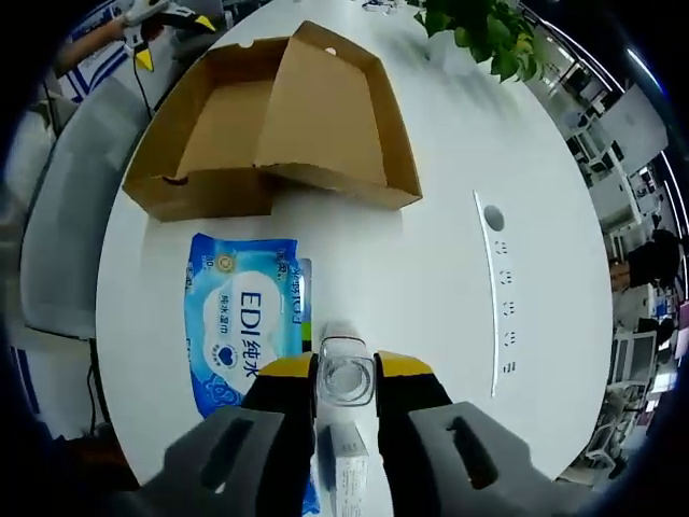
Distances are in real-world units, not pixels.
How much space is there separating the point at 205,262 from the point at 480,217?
33.4 cm

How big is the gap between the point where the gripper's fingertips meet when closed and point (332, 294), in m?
0.099

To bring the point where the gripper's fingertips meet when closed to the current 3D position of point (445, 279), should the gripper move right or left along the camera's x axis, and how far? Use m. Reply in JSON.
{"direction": "right", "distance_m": 0.103}

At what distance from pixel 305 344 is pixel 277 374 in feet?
0.420

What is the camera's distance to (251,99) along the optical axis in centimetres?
28.3

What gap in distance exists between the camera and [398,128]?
0.244 metres

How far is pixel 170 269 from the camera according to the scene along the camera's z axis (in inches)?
8.11

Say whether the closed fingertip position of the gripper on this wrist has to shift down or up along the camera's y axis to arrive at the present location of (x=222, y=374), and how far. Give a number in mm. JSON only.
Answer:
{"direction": "down", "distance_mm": 49}

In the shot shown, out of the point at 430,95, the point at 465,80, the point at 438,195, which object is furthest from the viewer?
the point at 465,80

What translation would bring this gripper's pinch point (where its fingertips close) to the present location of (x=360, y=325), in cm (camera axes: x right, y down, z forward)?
(0.3, 1.5, 9.0)

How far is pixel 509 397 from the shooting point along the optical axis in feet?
0.678

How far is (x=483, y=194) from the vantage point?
0.933 ft

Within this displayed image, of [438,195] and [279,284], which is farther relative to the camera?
[438,195]

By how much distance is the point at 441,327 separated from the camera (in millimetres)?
226

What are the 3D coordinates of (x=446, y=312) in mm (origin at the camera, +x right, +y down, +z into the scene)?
(113, 65, 231)

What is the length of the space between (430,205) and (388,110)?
143 mm

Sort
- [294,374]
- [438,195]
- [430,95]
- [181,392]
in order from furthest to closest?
1. [430,95]
2. [438,195]
3. [181,392]
4. [294,374]

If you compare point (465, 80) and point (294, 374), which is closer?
point (294, 374)

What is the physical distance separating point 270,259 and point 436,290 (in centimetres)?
17.6

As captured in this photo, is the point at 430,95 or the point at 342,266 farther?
the point at 430,95

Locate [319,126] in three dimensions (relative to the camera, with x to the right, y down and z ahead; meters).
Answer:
(-0.027, -0.133, 0.207)

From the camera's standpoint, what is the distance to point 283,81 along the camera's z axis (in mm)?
191

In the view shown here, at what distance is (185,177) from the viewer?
15.1 cm

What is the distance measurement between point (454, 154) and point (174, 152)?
1.344 ft

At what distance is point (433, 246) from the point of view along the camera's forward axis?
0.250 m

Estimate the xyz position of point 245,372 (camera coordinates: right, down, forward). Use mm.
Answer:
(-84, 99, 160)

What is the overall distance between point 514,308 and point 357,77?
425 mm
